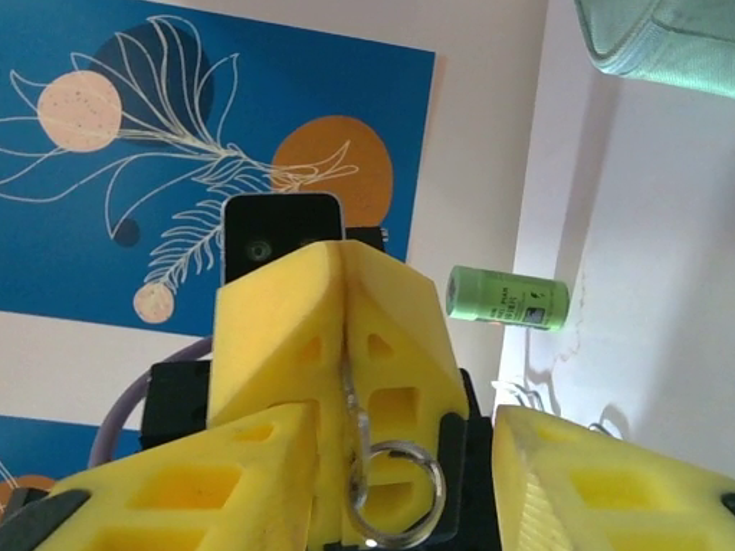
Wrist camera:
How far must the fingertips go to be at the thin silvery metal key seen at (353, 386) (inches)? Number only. 0.5
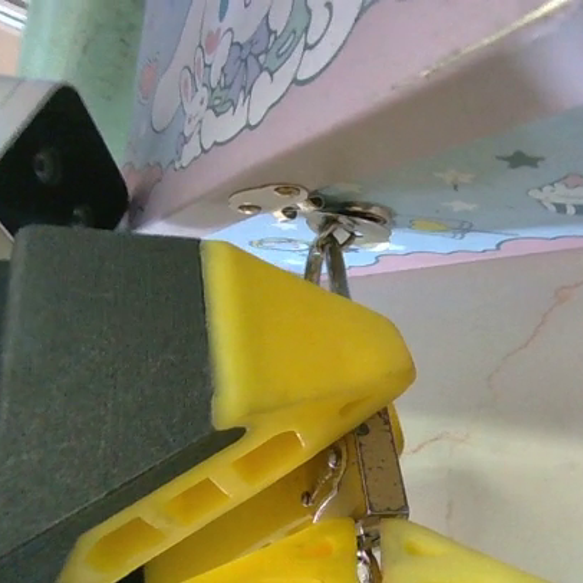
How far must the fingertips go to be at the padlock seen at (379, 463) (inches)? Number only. 0.6
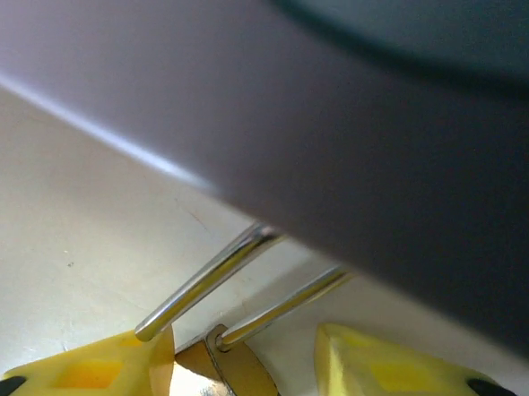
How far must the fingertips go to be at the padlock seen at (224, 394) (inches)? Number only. 0.6
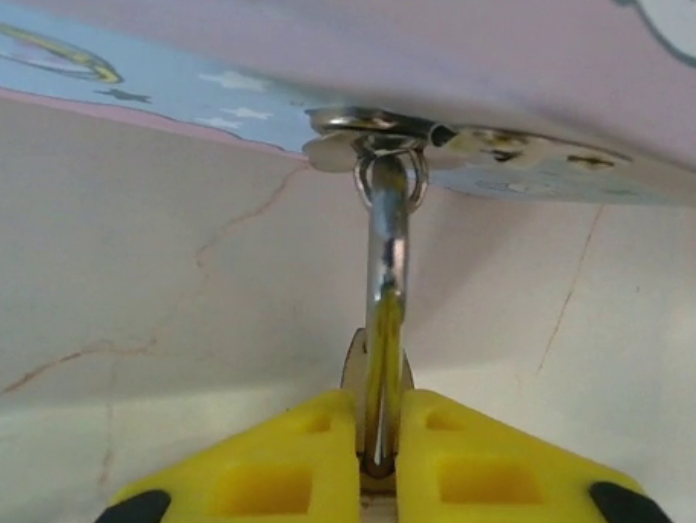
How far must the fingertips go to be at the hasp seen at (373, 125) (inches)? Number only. 2.1
